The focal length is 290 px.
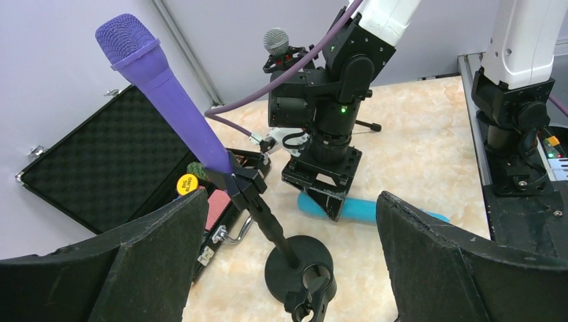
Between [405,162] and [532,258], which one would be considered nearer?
[532,258]

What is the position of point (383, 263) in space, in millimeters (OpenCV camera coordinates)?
(139, 149, 422)

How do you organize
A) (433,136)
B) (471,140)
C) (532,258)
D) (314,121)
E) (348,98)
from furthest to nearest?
(433,136) > (471,140) > (314,121) > (348,98) > (532,258)

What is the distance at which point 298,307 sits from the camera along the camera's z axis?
0.223 meters

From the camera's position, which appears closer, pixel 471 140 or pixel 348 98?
pixel 348 98

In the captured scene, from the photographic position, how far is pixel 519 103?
1.240ft

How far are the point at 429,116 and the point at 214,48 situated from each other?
627 millimetres

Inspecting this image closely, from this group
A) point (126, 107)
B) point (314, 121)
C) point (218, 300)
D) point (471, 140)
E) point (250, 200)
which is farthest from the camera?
point (126, 107)

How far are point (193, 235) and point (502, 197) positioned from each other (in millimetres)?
469

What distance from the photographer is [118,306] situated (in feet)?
0.247

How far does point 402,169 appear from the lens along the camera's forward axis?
0.527 metres

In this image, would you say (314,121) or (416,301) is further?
(314,121)

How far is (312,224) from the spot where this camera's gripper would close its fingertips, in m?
0.375

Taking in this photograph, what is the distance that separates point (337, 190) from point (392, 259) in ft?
0.995

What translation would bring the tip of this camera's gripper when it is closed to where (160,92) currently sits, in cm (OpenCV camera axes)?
(-12.4, -8.6, 13.0)

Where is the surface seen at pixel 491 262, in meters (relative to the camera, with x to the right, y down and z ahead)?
(0.045, 0.022, 0.063)

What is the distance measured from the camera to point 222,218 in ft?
1.762

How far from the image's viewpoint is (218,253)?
1.750 feet

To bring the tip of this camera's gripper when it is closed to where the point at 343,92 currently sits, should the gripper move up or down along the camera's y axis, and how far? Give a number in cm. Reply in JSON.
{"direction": "up", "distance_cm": 9.9}

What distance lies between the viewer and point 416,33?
68.4 cm

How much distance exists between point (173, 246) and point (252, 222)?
45.0 cm

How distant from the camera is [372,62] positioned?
320 mm

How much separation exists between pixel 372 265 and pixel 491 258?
0.389 metres

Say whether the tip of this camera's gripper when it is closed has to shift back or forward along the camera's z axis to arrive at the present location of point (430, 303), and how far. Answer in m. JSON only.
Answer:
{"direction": "back", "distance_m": 0.059}

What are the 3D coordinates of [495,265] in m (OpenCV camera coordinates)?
(0.044, 0.022, 0.061)

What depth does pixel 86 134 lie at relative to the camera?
0.582 metres
